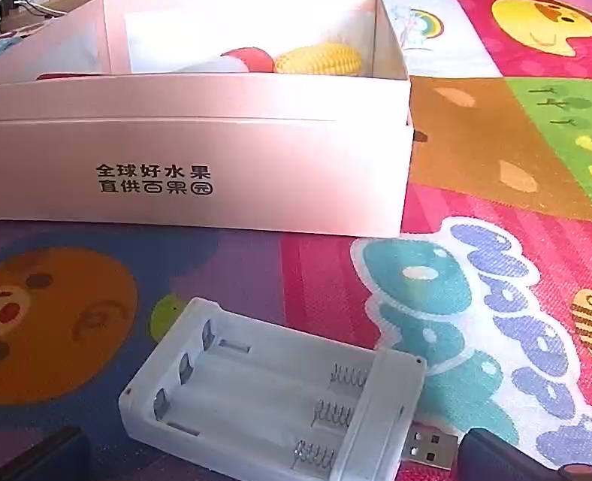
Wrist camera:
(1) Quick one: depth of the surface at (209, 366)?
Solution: 15.8 centimetres.
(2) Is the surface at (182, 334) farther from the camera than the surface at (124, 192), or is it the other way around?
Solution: The surface at (124, 192).
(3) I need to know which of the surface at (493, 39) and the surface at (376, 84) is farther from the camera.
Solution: The surface at (493, 39).
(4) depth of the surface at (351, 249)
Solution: 22.5 centimetres.
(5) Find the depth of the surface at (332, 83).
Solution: 19.5 centimetres.
